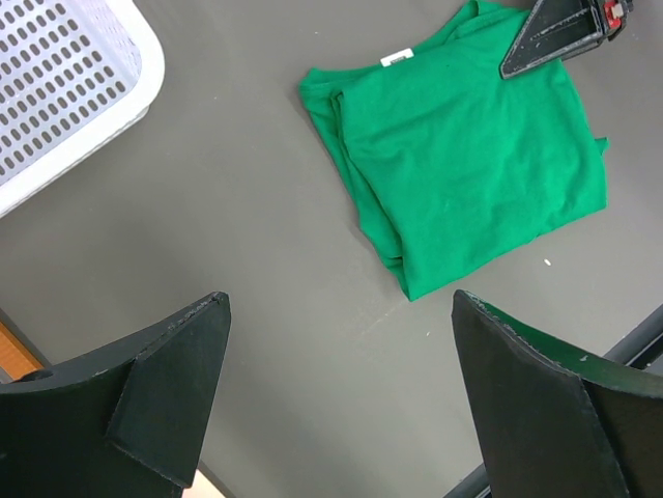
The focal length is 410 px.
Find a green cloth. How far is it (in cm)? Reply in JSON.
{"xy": [463, 163], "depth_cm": 36.4}
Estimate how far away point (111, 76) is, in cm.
34.9
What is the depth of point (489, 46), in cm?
36.7
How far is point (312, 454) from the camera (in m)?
0.392
